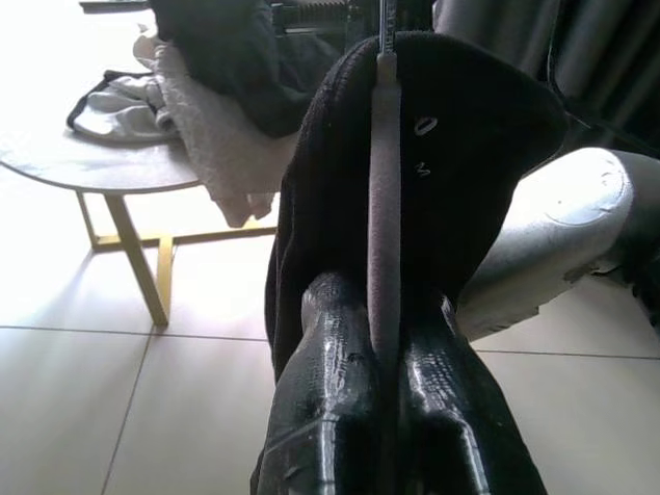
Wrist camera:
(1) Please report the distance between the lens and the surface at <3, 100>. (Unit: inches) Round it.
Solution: 25in
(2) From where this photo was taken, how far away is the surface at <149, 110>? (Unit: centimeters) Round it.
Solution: 61cm
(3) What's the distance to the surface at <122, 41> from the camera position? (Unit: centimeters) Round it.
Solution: 76cm
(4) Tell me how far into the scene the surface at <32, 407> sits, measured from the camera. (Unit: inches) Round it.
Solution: 32in
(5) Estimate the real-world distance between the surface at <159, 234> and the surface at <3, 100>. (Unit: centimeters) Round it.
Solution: 46cm
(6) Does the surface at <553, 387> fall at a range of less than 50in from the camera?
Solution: yep
